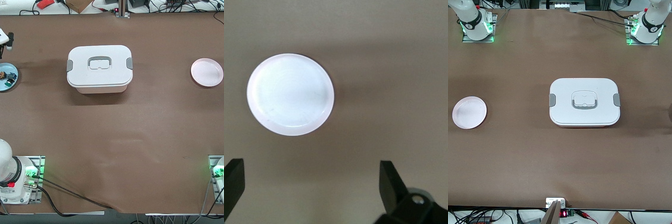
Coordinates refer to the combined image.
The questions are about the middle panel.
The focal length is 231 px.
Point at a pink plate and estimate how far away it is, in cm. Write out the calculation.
Pixel: (290, 94)
Endpoints: (246, 94), (334, 94)
Apparent size = 334 − 246 = 88 px
Actual size ≈ 18.7 cm
Distance = focal length × actual size / apparent size = 231 × 18.7 / 88 = 49.1 cm
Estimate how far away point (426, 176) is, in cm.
55.8
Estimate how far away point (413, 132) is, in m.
0.530
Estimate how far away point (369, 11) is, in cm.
46.4
